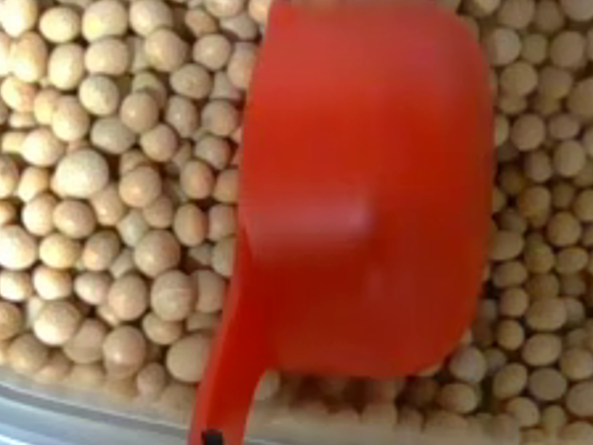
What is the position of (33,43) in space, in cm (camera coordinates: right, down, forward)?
(-4.1, -2.8, 13.3)

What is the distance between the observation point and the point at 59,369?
13.2cm

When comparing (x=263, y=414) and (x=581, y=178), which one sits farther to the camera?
(x=581, y=178)

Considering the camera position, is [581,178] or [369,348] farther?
[581,178]

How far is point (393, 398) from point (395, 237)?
0.037m

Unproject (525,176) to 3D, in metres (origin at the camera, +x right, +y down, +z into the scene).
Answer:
(0.040, -0.008, 0.160)

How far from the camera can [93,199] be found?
13.2cm

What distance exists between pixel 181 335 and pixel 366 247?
33 mm

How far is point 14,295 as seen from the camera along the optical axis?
0.131 meters

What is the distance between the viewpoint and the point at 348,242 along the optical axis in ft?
0.404

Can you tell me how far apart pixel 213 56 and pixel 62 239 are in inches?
1.51

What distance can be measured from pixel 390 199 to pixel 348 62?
22mm

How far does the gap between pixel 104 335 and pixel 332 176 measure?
0.044 m

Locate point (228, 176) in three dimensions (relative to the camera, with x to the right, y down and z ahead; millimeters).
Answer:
(-11, -7, 140)

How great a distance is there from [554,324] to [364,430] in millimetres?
40

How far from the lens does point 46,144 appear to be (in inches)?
5.20

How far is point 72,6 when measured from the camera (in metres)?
0.138

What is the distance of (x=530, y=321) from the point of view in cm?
15.7

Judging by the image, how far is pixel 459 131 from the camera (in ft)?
0.426

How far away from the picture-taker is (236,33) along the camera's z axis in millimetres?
144
